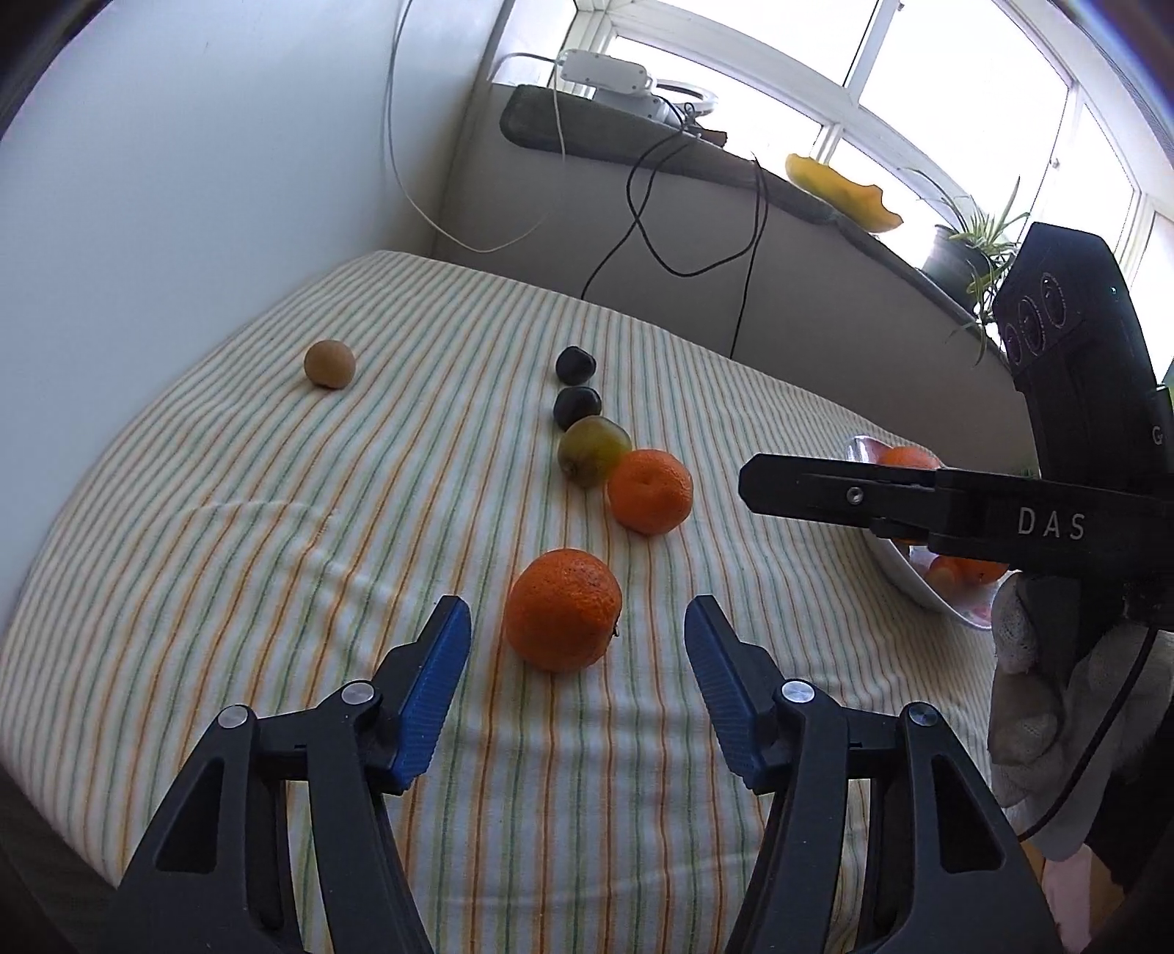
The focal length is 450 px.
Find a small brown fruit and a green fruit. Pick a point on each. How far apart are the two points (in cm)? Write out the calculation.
Small brown fruit: at (328, 362), depth ~ 19.4 cm
Green fruit: at (593, 445), depth ~ 20.1 cm
Difference across the image ~ 13.8 cm
Depth difference = 20.1 - 19.4 = 0.7 cm
Total distance = sqrt(difference across the image**2 + depth difference**2) = sqrt(13.8**2 + 0.7**2) = 13.8 cm
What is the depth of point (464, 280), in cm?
33.5
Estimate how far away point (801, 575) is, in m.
0.210
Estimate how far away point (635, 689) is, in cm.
14.3
